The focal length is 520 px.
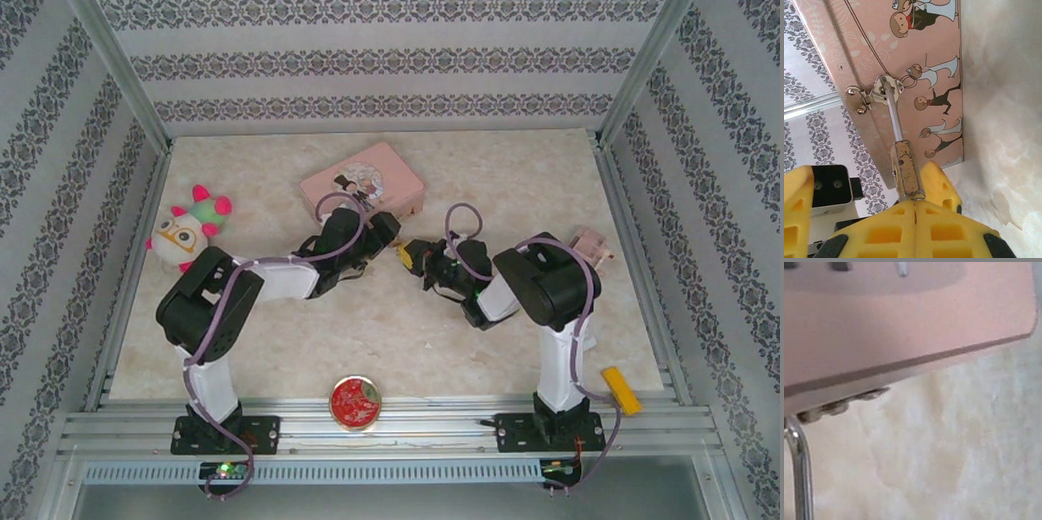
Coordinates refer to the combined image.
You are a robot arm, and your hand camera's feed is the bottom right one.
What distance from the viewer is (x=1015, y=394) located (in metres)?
0.530

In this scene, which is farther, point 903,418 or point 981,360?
point 981,360

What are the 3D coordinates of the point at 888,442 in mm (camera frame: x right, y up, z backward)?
(-13, -28, -283)

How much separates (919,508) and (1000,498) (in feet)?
0.564

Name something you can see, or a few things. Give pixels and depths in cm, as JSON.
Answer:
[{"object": "table", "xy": [943, 497], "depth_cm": 35.0}]

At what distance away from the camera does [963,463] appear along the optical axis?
390 mm

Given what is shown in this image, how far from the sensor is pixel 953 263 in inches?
5.18

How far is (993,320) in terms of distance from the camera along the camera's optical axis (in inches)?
6.18

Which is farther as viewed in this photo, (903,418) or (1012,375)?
(1012,375)

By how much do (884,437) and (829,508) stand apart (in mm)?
64

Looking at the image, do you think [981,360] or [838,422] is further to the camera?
[981,360]

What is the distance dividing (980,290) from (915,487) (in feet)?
0.605

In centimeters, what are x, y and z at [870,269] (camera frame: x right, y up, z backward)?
(-0.8, 2.1, -9.7)

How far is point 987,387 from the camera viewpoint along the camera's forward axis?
0.451 m

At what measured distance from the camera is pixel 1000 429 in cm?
48.1

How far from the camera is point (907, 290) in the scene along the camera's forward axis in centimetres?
10.9

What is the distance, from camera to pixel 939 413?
35.3cm
